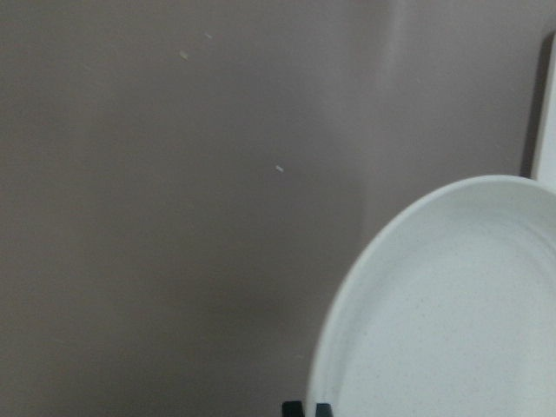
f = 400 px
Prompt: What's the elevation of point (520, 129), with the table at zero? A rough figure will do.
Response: Its height is 0 cm.

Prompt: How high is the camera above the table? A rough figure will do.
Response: The camera is at 30 cm.

